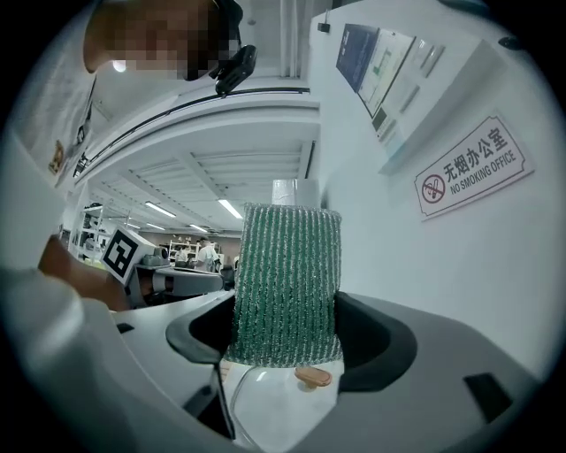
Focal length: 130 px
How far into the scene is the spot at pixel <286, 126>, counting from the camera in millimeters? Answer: The spot at pixel <286, 126> lies at roughly 1182 mm from the camera.
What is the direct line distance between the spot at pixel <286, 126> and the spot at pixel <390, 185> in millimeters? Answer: The straight-line distance between the spot at pixel <286, 126> and the spot at pixel <390, 185> is 1268 mm.
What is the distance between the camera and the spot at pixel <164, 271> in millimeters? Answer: The camera is separated from the spot at pixel <164, 271> by 137 mm.
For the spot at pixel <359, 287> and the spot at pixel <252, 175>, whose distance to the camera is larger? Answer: Out of the spot at pixel <359, 287> and the spot at pixel <252, 175>, the one further from the camera is the spot at pixel <252, 175>.
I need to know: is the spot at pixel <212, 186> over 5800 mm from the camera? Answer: no
